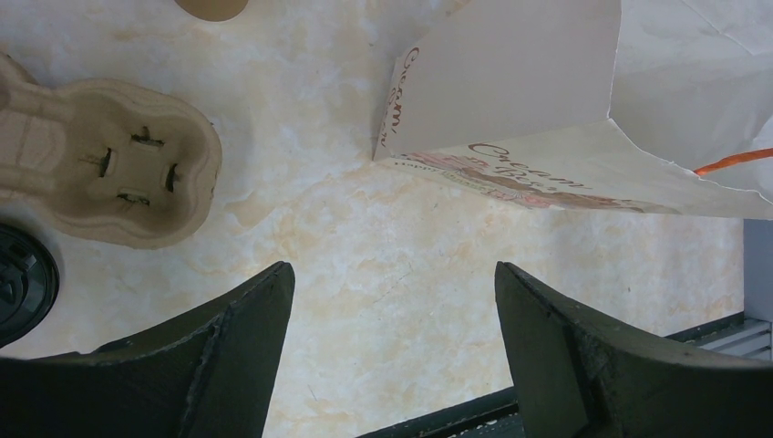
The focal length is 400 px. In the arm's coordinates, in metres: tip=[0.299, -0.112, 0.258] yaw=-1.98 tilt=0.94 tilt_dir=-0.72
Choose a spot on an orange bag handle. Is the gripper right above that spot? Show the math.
Orange bag handle: at (752, 155)
Where the gripper would land: (294, 241)
Gap right in the image: about 0.269 m
Gap up in the image: about 0.062 m
Image right, in the arm's axes = (cos(yaw), sin(yaw)) = (cos(-1.98), sin(-1.98)) = (-0.398, -0.917)
Image up, in the arm's axes = (-sin(yaw), cos(yaw)) = (0.917, -0.398)
Move = gap right * image right + gap up * image up = 0.269 * (-0.398, -0.917) + 0.062 * (0.917, -0.398) = (-0.050, -0.271) m
New position = tip + move = (0.299, -0.112) + (-0.050, -0.271) = (0.249, -0.383) m
Distance to move = sqrt((-0.050)^2 + (-0.271)^2) = 0.276 m
Lined up (within 0.02 m)? 0.276 >= 0.02, so no
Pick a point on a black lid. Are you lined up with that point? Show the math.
Black lid: at (27, 265)
Where the gripper would land: (294, 241)
Gap right in the image: about -0.193 m
Gap up in the image: about -0.013 m
Image right, in the arm's axes = (cos(yaw), sin(yaw)) = (cos(-1.98), sin(-1.98)) = (-0.398, -0.917)
Image up, in the arm's axes = (-sin(yaw), cos(yaw)) = (0.917, -0.398)
Move = gap right * image right + gap up * image up = -0.193 * (-0.398, -0.917) + (-0.013) * (0.917, -0.398) = (0.065, 0.182) m
New position = tip + move = (0.299, -0.112) + (0.065, 0.182) = (0.364, 0.070) m
Distance to move = sqrt(0.065^2 + 0.182^2) = 0.193 m
Lined up (within 0.02 m)? 0.193 >= 0.02, so no
